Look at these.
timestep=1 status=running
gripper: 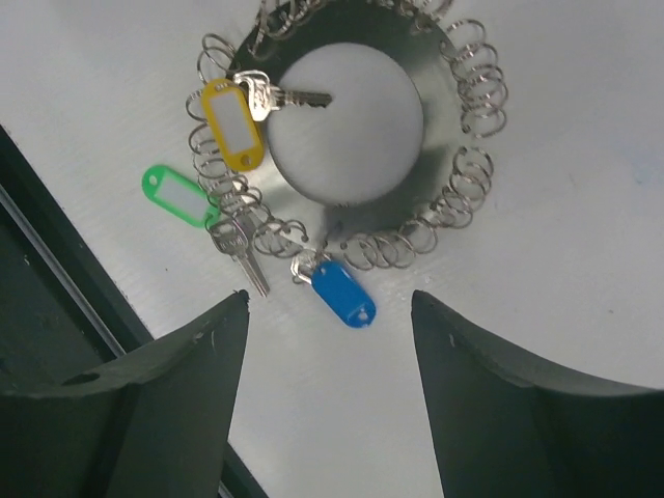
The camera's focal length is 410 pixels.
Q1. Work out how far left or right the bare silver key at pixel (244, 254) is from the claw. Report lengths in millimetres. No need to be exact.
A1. left by 52 millimeters

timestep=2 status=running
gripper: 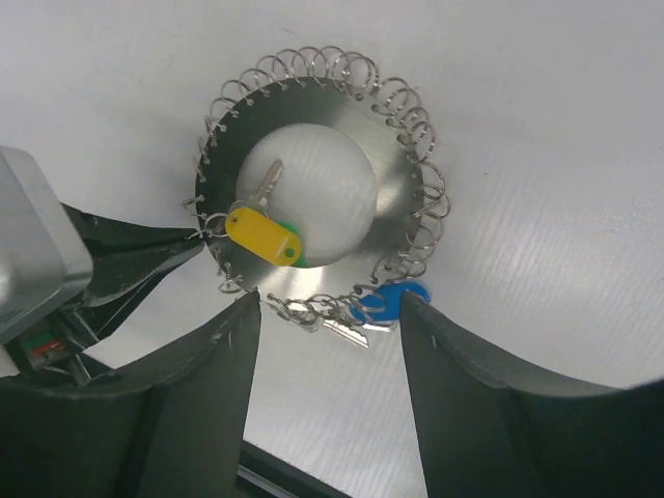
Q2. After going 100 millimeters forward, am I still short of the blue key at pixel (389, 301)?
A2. no

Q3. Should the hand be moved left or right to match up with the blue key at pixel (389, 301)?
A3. right

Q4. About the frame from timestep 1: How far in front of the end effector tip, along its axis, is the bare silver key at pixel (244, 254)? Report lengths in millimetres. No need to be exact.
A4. 74 millimeters

